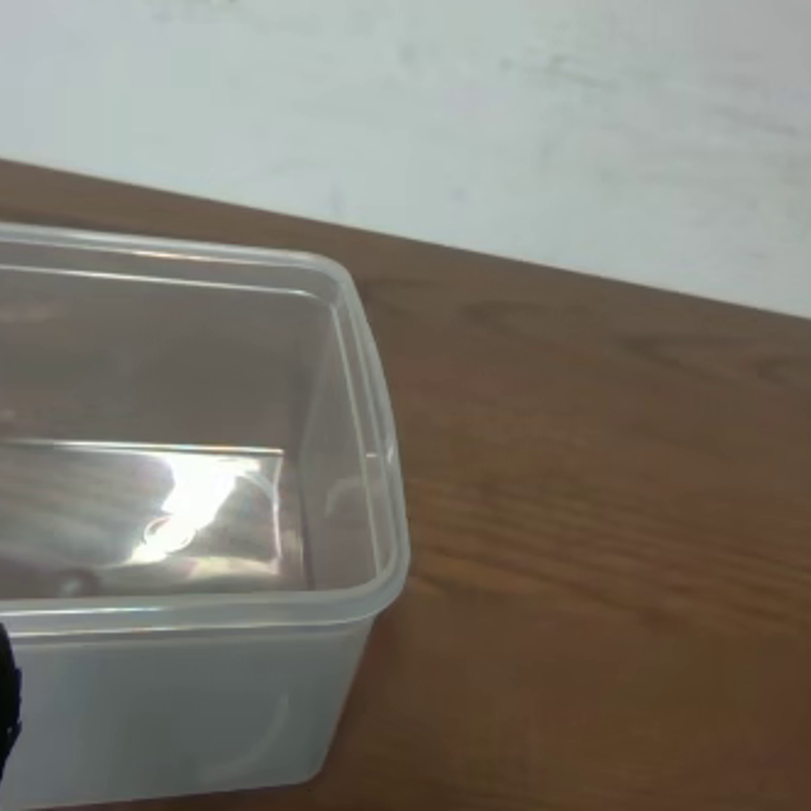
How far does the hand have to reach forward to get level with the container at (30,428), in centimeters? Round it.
That'd be 23 centimeters.
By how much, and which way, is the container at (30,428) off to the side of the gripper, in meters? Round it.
It's 0.18 meters left.
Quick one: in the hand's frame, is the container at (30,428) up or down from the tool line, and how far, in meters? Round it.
It's 0.10 meters down.
